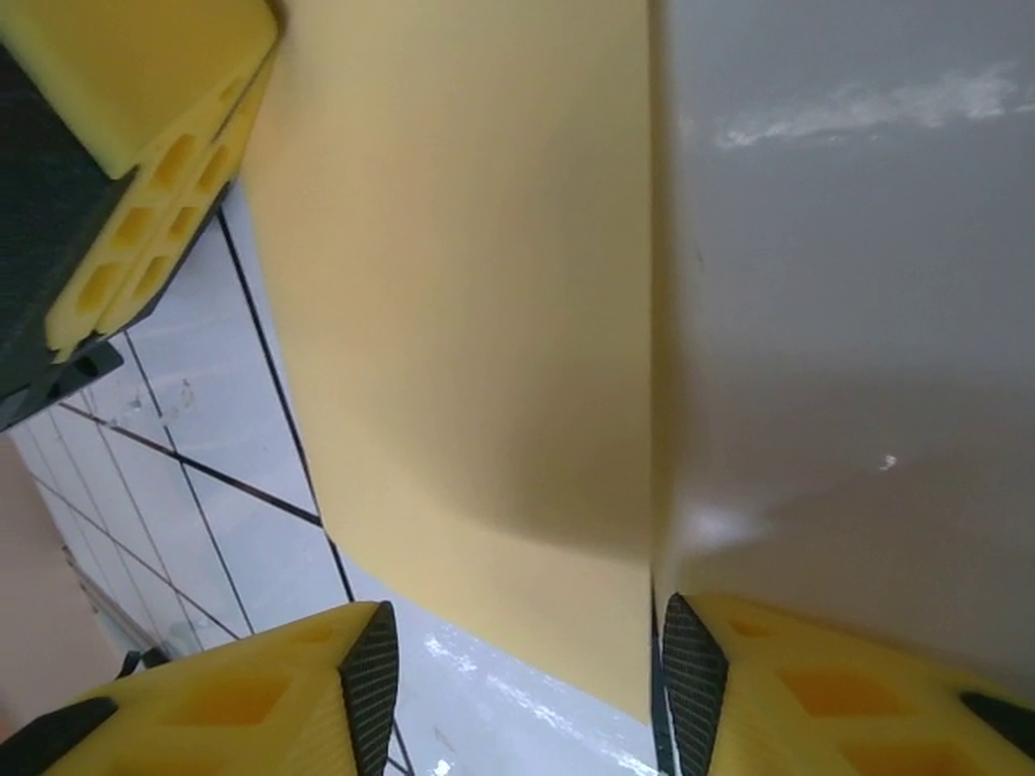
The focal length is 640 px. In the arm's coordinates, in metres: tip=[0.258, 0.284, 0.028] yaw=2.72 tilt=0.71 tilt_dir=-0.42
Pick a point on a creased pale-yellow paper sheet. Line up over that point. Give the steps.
Creased pale-yellow paper sheet: pixel (447, 168)
Spot straight below the gripper: (601, 565)
Gap right in the image ≈ -0.026 m
Gap up in the image ≈ 0.061 m
Image right, in the arm's axes = (cos(yaw), sin(yaw)) = (cos(2.72), sin(2.72)) = (-0.912, 0.409)
Image up, in the arm's axes = (-sin(yaw), cos(yaw)) = (-0.409, -0.912)
Move = gap right × image right + gap up × image up = -0.026 × (-0.912, 0.409) + 0.061 × (-0.409, -0.912) = (-0.001, -0.066) m
Goal = tip + move = (0.258, 0.284) + (-0.001, -0.066) = (0.257, 0.218) m
Length of the move = √((-0.001)² + (-0.066)²) = 0.066 m
Lined up before the move (within 0.02 m)? 0.066 ≥ 0.02, so no
